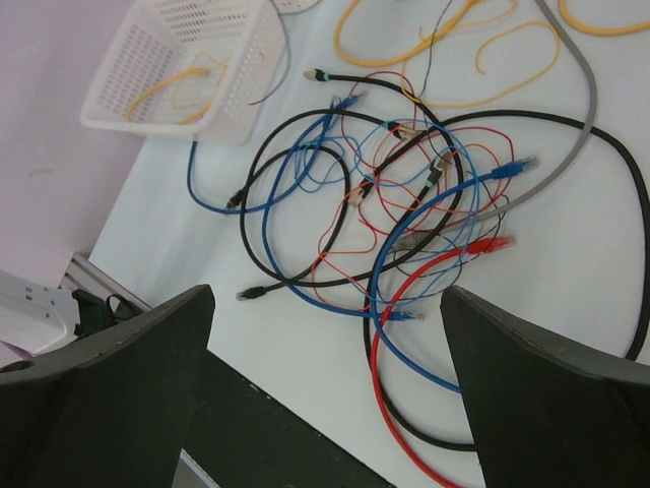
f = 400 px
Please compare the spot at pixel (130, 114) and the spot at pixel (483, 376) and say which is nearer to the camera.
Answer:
spot at pixel (483, 376)
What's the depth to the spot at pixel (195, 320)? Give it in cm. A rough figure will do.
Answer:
13
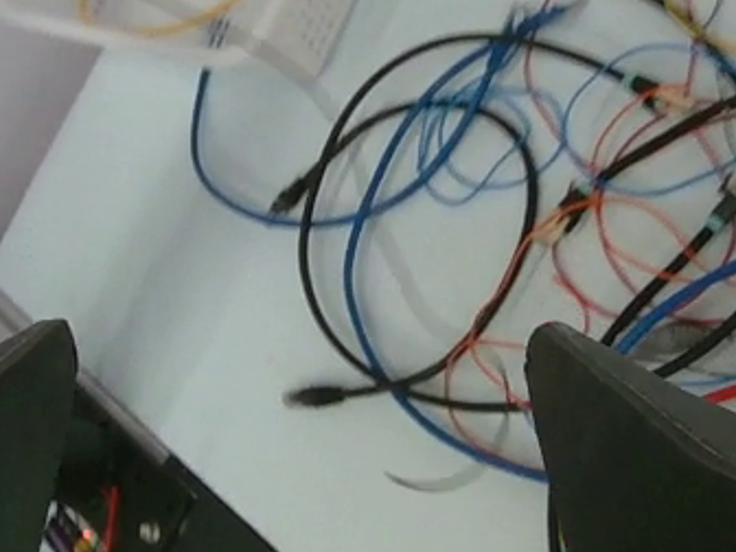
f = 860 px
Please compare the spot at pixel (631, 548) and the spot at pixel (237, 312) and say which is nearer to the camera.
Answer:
spot at pixel (631, 548)
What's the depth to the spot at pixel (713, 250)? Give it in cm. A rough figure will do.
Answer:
45
